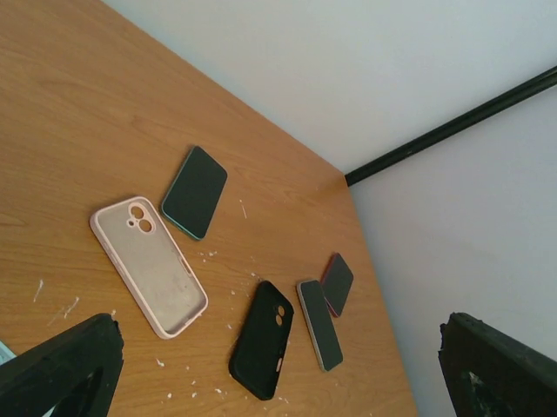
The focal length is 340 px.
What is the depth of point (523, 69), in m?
0.767
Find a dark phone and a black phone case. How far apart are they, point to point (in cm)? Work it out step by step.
Dark phone: pixel (190, 201), depth: about 45.0 cm
Black phone case: pixel (259, 347), depth: about 44.3 cm
Gap across the image: about 21.2 cm
Depth gap = 45.0 - 44.3 = 0.7 cm
Distance = sqrt(gap across the image^2 + depth gap^2) = sqrt(21.2^2 + 0.7^2) = 21.2 cm
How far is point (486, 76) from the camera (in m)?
0.767
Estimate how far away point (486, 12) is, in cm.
61.9
